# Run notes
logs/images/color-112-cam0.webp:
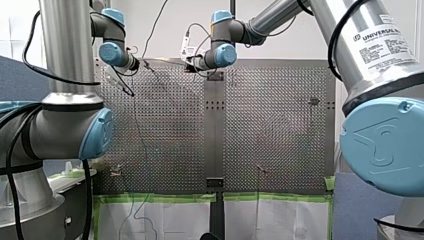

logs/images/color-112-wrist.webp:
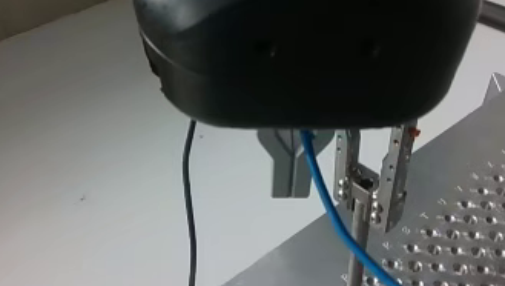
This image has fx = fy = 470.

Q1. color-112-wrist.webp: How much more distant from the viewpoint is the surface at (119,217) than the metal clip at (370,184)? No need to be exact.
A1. 4 ft

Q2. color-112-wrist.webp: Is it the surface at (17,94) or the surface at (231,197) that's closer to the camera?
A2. the surface at (231,197)

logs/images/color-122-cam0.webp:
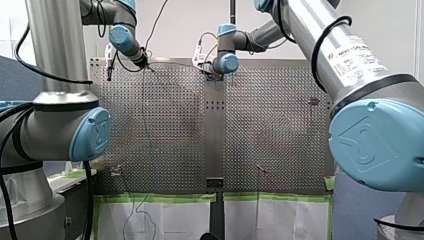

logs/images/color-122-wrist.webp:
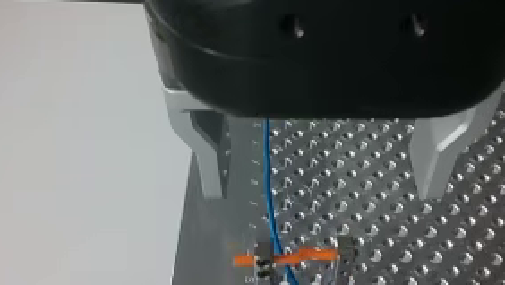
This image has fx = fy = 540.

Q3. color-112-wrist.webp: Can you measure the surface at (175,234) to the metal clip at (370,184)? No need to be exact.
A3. 4 ft

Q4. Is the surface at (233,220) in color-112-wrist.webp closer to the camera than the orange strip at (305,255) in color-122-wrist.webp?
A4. no

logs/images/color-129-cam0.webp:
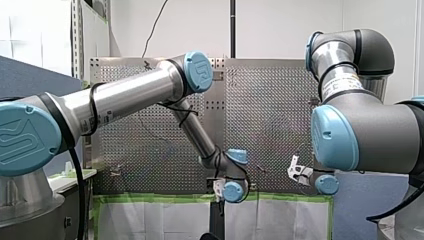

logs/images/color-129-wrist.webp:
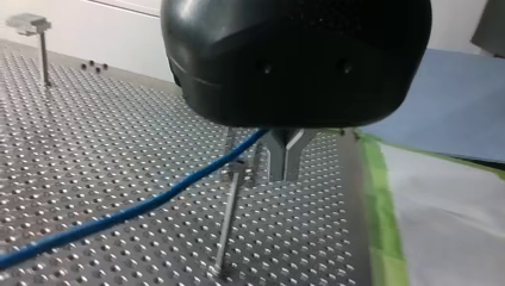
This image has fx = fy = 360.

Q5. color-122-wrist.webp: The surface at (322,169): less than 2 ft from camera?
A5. yes

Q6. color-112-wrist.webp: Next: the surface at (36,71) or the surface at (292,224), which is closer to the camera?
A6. the surface at (292,224)

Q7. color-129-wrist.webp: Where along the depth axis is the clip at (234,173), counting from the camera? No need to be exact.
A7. 1 ft

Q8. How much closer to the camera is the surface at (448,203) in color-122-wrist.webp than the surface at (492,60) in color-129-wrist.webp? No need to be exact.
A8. 2 ft

